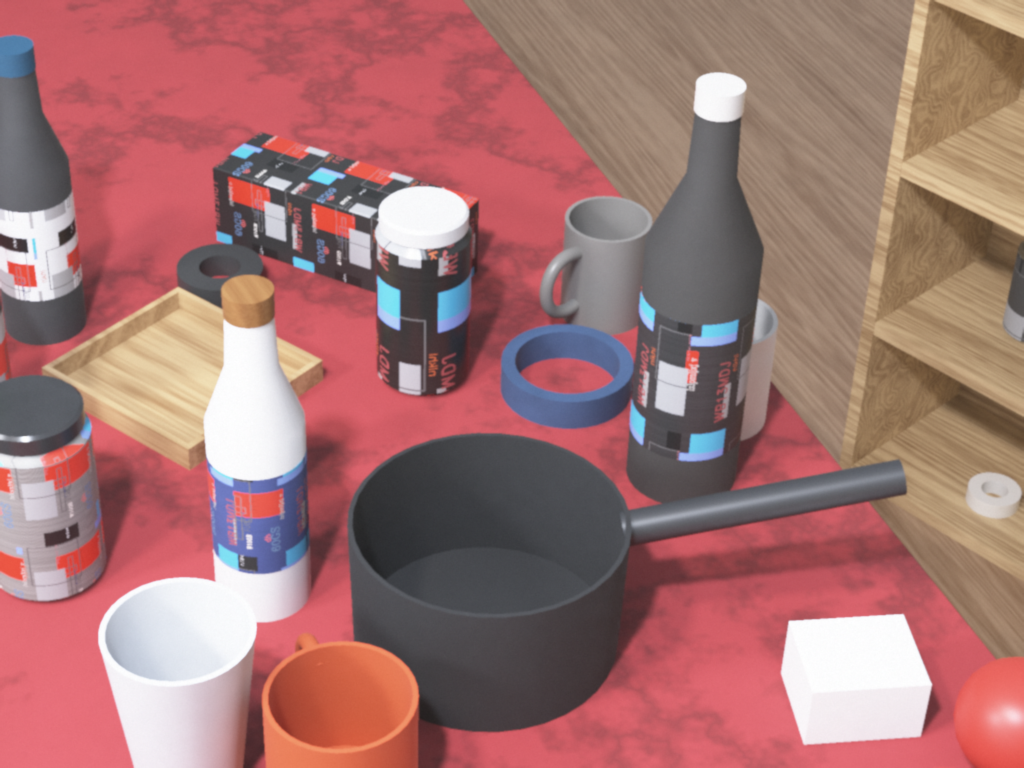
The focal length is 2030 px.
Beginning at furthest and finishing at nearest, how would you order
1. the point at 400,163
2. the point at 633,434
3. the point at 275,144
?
the point at 400,163 → the point at 275,144 → the point at 633,434

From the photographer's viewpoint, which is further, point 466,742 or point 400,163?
point 400,163

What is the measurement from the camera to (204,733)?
1.103 m

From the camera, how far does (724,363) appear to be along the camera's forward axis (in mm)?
1312

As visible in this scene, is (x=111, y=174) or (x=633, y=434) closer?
(x=633, y=434)

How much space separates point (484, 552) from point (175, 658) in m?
0.247

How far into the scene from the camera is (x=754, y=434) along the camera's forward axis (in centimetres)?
144.6

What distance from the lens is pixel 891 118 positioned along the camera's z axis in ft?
10.575

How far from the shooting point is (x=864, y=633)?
3.998ft

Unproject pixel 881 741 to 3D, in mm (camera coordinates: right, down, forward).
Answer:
(220, 213, 1210)

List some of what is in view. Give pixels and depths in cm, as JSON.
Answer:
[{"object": "bottle", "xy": [35, 211], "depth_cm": 143.8}]

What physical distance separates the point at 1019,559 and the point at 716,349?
1165mm

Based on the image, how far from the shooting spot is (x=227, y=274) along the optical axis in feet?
5.204

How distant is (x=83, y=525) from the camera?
1.260 metres

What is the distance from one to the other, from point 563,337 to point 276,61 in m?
0.523

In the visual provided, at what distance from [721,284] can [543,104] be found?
0.594m

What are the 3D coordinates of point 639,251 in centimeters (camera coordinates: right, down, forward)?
(9.4, -9.8, 150.5)

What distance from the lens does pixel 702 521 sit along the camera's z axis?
1.220 metres
